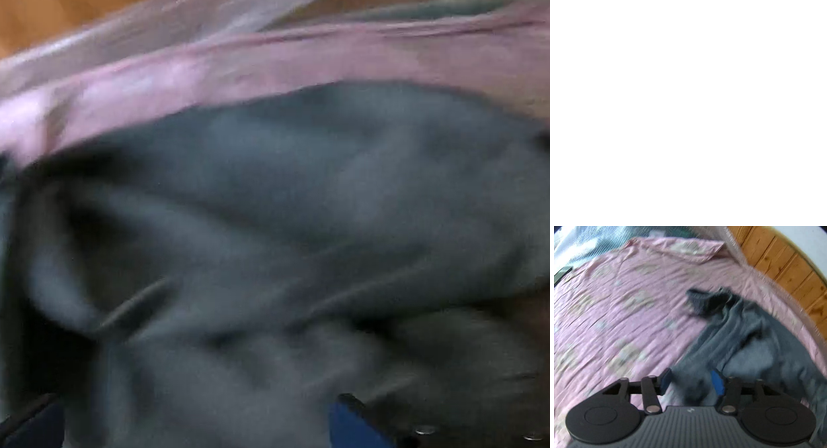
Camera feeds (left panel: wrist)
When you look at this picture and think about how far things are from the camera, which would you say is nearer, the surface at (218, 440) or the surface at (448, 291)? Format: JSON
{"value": "surface at (218, 440)"}
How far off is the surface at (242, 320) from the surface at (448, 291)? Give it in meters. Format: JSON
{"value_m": 0.105}
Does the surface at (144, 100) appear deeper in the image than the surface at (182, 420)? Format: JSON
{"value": true}
